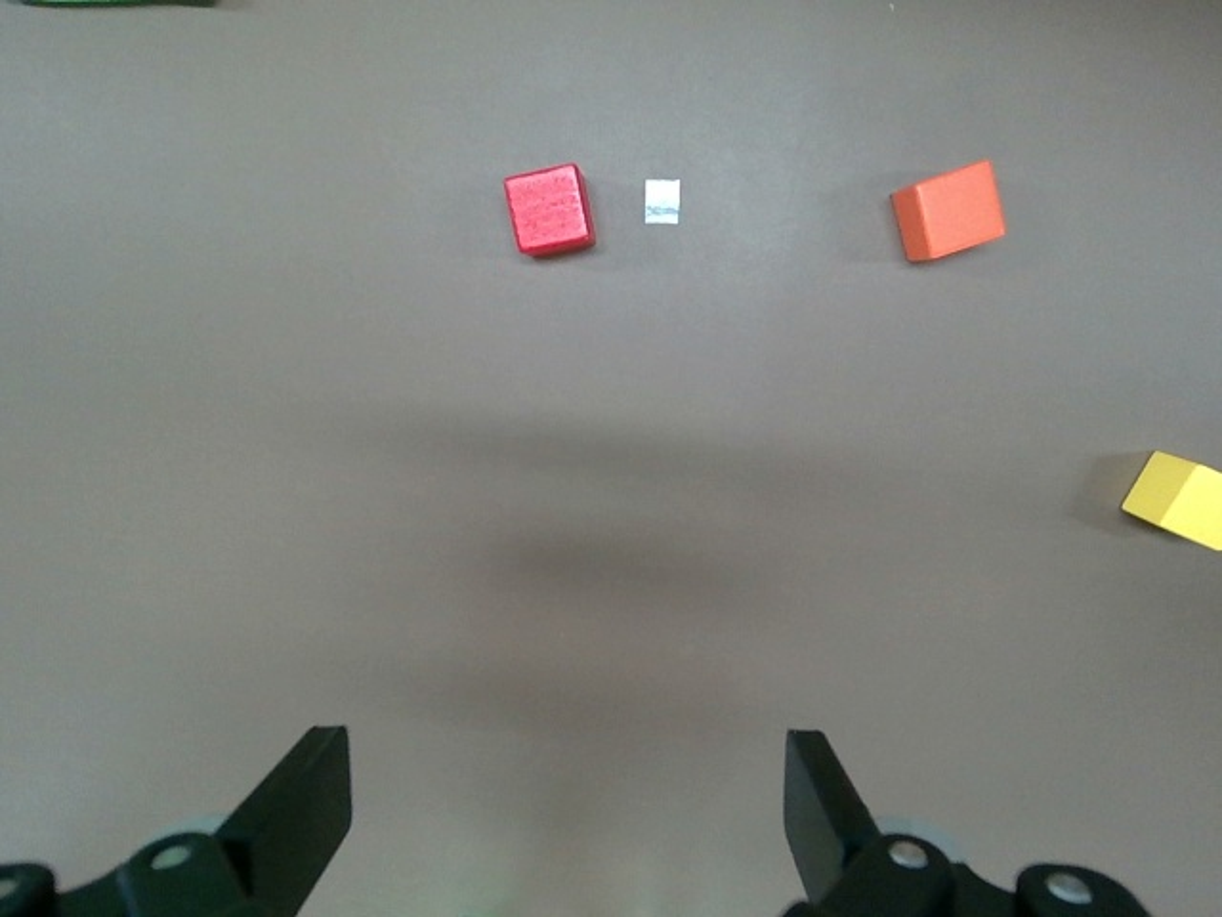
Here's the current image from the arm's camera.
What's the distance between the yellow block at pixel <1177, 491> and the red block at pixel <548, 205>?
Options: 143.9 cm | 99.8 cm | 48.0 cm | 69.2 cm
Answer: 48.0 cm
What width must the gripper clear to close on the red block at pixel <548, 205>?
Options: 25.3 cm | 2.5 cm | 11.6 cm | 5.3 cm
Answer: 5.3 cm
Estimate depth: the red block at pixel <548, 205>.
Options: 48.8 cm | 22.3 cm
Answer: 48.8 cm
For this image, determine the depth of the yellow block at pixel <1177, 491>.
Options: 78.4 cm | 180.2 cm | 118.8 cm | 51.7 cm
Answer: 51.7 cm
